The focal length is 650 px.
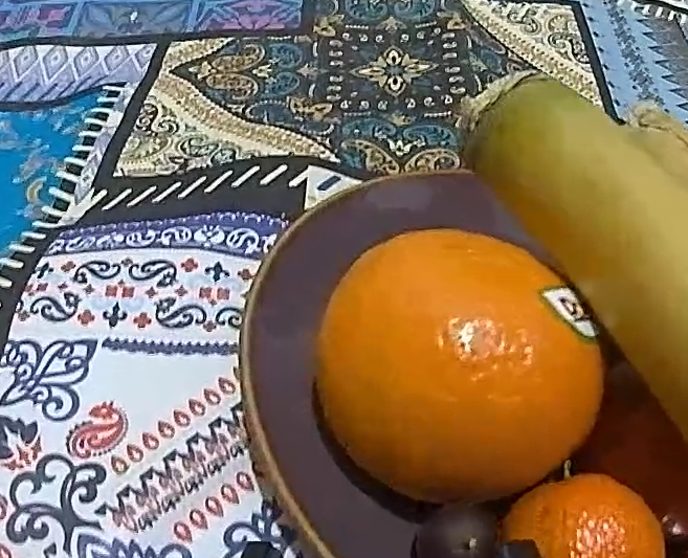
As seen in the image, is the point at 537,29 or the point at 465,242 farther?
the point at 537,29

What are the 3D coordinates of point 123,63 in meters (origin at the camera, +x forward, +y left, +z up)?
(0.313, 0.116, 0.117)

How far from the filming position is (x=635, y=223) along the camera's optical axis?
12.3cm

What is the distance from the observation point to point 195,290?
0.189 meters

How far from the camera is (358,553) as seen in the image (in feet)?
0.408

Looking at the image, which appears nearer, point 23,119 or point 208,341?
point 208,341

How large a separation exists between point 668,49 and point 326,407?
0.353 m

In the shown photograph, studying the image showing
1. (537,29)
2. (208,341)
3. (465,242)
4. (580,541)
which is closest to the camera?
(580,541)

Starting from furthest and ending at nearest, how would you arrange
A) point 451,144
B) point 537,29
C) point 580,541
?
point 537,29
point 451,144
point 580,541

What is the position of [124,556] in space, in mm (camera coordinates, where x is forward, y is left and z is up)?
(136, 54, -63)

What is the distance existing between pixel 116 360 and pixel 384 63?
0.208 meters

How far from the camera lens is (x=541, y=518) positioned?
11.9 cm

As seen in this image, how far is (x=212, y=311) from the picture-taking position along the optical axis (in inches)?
7.31

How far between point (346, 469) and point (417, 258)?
0.052 m

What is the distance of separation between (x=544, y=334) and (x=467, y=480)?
3.4cm

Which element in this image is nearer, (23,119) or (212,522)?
(212,522)

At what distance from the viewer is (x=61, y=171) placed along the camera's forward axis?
25.0cm

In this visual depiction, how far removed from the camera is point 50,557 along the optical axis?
131mm

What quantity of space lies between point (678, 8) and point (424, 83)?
24.0cm

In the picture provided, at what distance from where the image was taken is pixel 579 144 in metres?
0.136

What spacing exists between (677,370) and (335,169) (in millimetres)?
157

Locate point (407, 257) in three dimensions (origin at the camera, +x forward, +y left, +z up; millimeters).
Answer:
(137, -14, 5)

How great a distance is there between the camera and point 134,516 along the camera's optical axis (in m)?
0.142
